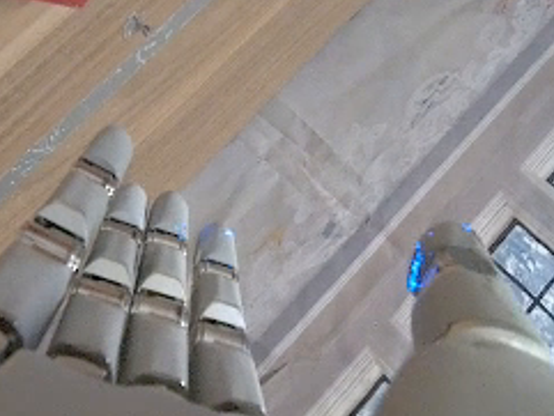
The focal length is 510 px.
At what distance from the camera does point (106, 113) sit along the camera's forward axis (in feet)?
1.144

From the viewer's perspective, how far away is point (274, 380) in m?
0.524

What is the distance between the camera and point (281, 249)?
0.580 metres

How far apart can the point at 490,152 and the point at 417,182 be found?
0.097 meters

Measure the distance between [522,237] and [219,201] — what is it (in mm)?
339

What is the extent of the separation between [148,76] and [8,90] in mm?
127

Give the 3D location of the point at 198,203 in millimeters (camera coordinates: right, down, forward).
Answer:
(-94, -4, 587)

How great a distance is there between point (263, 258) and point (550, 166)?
1.149 feet

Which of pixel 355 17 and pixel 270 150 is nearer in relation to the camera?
pixel 270 150

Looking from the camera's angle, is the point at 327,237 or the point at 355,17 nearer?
the point at 327,237

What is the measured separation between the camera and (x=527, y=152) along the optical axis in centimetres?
66.6

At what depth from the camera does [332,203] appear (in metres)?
0.608

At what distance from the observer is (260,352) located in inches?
20.99

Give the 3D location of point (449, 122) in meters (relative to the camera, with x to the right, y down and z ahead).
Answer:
(0.196, -0.089, 0.667)

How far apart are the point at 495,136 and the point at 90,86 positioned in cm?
51.1

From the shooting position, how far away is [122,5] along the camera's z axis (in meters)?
0.293

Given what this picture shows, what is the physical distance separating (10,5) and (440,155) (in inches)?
20.60

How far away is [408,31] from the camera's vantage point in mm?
717

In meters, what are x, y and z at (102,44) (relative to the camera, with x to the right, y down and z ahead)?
(-0.104, -0.088, 0.298)

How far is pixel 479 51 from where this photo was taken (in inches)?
28.36
